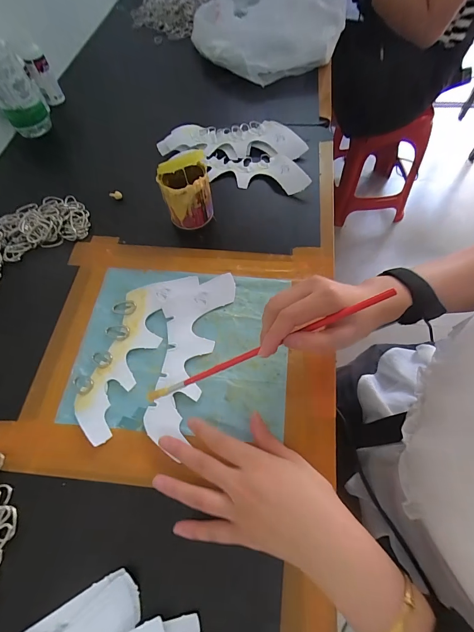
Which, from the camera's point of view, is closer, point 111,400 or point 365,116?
point 111,400

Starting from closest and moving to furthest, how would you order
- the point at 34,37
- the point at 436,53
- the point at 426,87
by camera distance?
the point at 436,53 < the point at 426,87 < the point at 34,37

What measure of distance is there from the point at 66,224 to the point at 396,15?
956mm

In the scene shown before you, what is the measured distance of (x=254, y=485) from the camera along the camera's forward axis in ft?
0.84

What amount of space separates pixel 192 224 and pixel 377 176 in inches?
57.10

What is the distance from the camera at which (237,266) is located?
0.42 m

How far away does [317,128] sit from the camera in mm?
554

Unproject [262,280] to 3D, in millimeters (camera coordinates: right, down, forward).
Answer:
(33, -47, 412)

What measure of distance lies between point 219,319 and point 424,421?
23.9cm

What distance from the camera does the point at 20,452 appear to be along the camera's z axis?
329mm

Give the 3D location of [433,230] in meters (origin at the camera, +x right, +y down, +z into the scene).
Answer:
(0.864, -0.377, 1.387)

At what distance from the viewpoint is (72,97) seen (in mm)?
744

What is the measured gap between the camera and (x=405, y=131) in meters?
1.07

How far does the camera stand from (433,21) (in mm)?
742

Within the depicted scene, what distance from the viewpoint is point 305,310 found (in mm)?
273

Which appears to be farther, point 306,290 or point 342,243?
point 342,243

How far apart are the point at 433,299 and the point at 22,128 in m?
0.73

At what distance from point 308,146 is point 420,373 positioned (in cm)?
39.3

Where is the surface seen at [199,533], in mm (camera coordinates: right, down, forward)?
(-31, 181, 262)

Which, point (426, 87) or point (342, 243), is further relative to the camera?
point (342, 243)

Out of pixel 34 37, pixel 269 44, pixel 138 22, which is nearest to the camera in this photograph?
pixel 269 44

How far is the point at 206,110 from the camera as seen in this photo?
72.0 centimetres

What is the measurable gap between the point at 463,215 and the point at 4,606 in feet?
5.80
